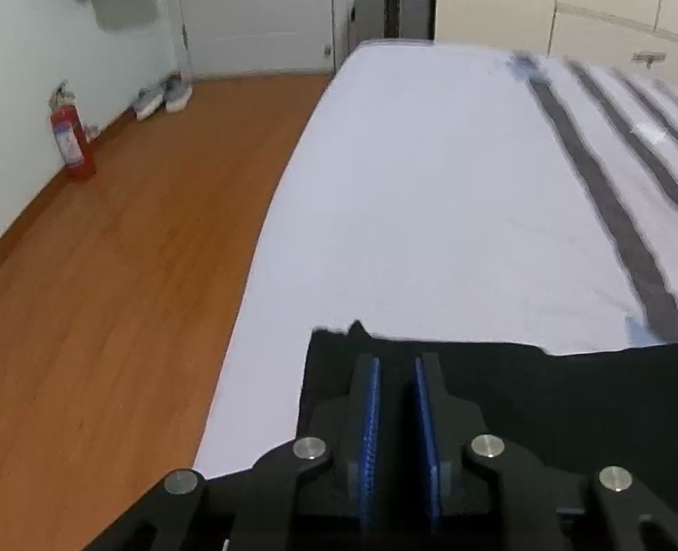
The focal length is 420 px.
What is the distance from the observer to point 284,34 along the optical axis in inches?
66.53

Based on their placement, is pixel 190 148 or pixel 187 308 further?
pixel 190 148

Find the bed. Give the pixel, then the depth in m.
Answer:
(439,191), 0.352 m

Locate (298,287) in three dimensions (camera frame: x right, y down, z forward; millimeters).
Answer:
(-28, 8, 289)

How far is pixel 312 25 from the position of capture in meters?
1.64

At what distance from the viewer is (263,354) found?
25.3 cm

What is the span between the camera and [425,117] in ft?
1.48

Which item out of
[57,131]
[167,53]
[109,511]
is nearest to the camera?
[109,511]

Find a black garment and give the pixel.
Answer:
(575, 402)

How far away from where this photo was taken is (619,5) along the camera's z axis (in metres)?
0.91

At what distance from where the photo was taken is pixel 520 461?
0.07 meters

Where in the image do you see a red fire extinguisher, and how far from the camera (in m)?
(74, 144), 1.241 m

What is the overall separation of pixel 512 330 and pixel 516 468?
0.639 ft

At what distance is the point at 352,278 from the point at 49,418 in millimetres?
823

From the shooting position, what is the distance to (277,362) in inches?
9.77

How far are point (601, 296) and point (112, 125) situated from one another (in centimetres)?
185.3

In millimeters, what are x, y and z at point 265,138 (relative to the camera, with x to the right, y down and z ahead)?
(-269, -477, 1411)

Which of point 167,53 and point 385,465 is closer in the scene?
point 385,465

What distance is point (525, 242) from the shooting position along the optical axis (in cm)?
30.1

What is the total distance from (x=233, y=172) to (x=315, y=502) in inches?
51.28
